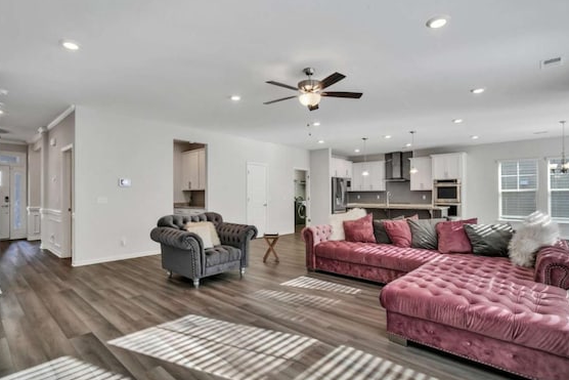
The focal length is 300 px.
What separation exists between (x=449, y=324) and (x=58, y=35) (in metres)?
4.14

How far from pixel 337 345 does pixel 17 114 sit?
6733 mm

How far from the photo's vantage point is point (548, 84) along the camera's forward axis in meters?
4.27

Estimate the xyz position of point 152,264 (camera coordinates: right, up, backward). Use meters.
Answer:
(-2.29, -1.30, -5.04)

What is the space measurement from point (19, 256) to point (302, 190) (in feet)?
27.1

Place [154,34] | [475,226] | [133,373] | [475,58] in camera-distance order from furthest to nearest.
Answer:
[475,226], [475,58], [154,34], [133,373]

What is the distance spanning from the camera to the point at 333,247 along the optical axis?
449 cm

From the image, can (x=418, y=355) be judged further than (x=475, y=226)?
No

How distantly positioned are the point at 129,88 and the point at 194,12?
7.29ft

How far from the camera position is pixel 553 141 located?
8.37 meters

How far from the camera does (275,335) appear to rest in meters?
2.57

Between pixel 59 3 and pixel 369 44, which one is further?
pixel 369 44

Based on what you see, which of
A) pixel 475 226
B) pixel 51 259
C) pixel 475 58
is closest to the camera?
pixel 475 58

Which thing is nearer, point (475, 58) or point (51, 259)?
point (475, 58)

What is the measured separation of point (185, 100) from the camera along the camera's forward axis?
471 cm

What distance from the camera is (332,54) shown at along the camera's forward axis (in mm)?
3253

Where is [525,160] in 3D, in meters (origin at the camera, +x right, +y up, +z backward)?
(6.76, 0.82, -8.73)

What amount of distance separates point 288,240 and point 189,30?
603 centimetres

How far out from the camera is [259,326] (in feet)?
9.00

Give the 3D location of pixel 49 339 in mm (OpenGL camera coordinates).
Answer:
(-1989, -1264, -2399)

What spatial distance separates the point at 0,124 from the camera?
19.9ft

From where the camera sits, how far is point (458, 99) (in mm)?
4929

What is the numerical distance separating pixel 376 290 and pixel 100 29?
411 cm
